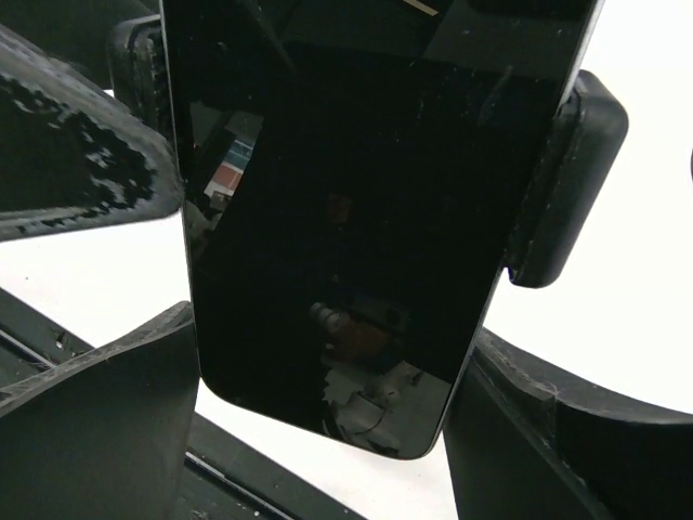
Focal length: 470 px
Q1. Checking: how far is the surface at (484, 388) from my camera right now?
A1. 4.0 inches

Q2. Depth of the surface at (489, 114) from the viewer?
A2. 3.0 inches

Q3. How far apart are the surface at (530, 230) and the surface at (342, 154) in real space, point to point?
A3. 1.4 inches

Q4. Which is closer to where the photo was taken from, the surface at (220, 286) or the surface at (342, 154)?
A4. the surface at (342, 154)

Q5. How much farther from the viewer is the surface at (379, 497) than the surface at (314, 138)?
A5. 8.3 inches

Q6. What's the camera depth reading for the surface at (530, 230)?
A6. 3.3 inches

